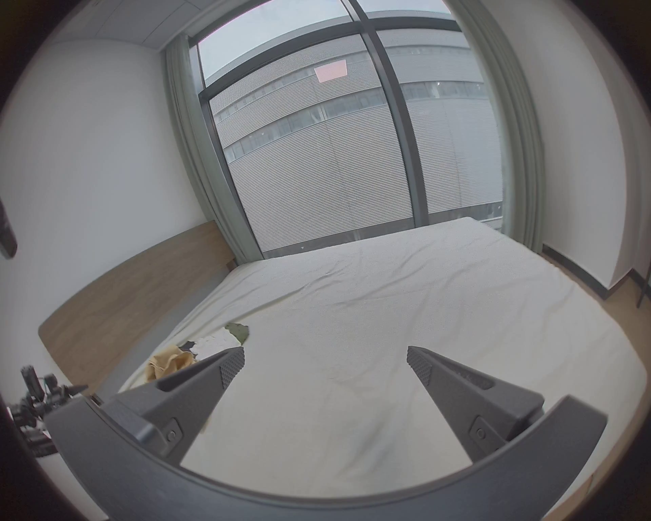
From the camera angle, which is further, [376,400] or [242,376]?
[242,376]

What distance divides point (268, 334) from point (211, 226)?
3.843ft

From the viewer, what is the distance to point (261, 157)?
1.246 meters

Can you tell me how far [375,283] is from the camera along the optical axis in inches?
28.15

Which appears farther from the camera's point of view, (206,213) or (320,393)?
(206,213)

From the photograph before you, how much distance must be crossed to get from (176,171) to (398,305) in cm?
180.0

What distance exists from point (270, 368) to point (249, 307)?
0.410 metres

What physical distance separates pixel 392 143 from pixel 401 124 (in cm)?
17.7

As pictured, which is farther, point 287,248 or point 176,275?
point 287,248

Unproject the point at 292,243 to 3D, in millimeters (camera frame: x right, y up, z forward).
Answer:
(-277, 152, 1511)

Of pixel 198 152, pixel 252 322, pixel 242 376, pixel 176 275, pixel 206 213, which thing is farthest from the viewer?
pixel 206 213

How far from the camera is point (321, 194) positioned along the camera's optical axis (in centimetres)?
130.9

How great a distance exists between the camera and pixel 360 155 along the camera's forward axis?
1.145 metres

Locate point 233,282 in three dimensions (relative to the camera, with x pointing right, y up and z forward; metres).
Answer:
(-0.665, -0.156, 1.189)

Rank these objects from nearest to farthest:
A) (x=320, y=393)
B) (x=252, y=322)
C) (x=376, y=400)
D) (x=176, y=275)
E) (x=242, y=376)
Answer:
(x=376, y=400) → (x=320, y=393) → (x=242, y=376) → (x=252, y=322) → (x=176, y=275)

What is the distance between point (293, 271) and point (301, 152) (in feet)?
2.936

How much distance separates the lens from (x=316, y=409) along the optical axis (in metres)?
0.333

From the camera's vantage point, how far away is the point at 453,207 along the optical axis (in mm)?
1082

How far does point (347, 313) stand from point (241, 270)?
1.078 metres

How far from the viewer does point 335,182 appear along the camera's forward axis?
125.6 cm

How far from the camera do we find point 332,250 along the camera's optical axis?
1.211m

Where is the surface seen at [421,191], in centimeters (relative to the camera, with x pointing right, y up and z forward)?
(67.3, 48.0, 107.2)

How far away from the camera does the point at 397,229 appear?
133.0 cm
